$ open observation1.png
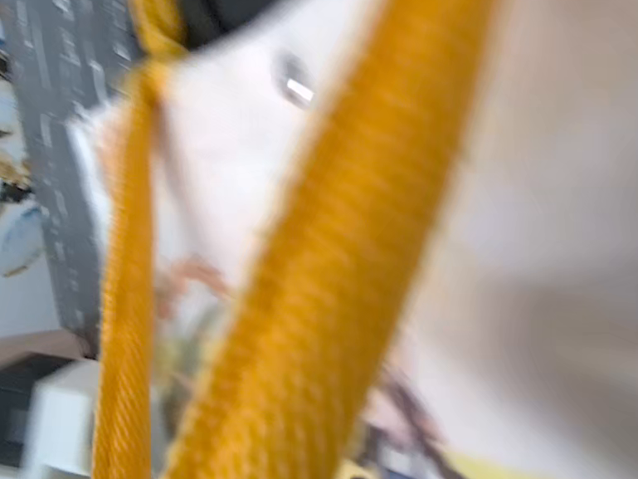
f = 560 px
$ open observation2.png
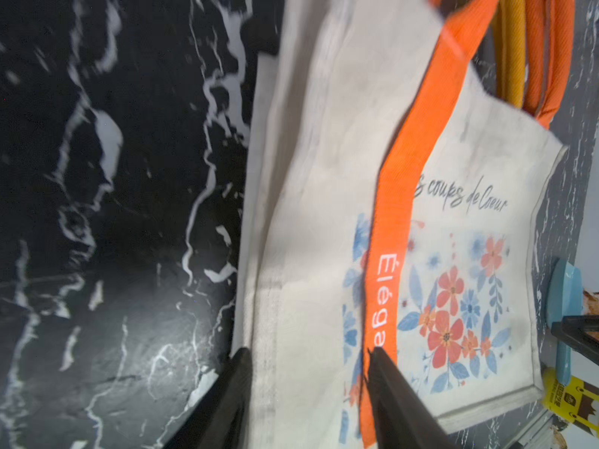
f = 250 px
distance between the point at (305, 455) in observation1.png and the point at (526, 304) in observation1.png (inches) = 2.1
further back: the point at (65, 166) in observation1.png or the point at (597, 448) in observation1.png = point at (65, 166) in observation1.png
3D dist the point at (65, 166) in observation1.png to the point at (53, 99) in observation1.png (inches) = 2.0
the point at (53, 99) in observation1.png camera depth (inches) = 17.2
